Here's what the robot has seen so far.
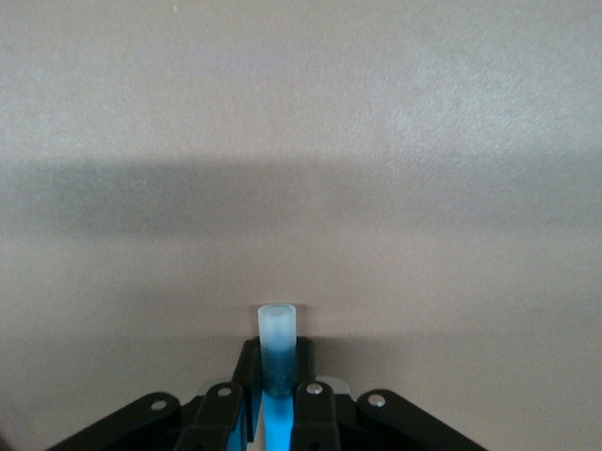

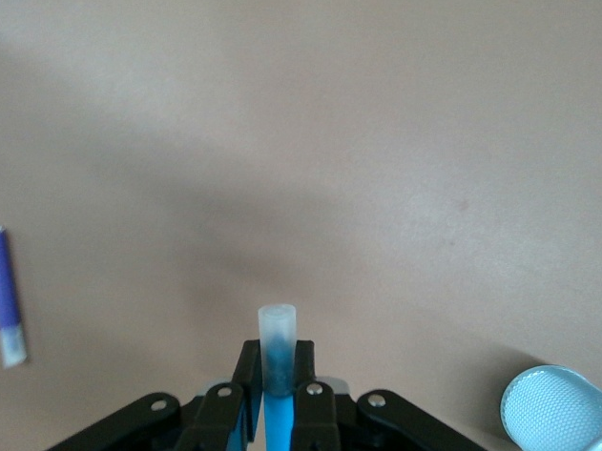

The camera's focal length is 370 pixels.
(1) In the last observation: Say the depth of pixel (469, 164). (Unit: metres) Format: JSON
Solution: {"result_m": 0.310}
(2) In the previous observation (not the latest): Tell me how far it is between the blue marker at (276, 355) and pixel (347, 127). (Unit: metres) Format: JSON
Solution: {"result_m": 0.093}
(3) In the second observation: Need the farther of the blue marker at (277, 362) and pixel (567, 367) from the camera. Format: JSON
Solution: {"result": "pixel (567, 367)"}
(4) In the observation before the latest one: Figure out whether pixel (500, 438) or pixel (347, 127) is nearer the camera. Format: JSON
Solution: {"result": "pixel (347, 127)"}
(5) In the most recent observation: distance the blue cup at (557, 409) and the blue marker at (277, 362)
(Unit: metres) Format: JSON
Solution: {"result_m": 0.288}
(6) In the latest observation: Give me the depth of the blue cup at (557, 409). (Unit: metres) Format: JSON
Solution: {"result_m": 0.301}
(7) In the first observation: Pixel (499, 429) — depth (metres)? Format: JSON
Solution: {"result_m": 0.161}
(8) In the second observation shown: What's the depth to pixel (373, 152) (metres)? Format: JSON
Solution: {"result_m": 0.317}
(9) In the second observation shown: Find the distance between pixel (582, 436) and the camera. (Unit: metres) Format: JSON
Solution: {"result_m": 0.299}
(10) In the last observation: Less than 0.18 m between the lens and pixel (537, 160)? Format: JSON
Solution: {"result": false}
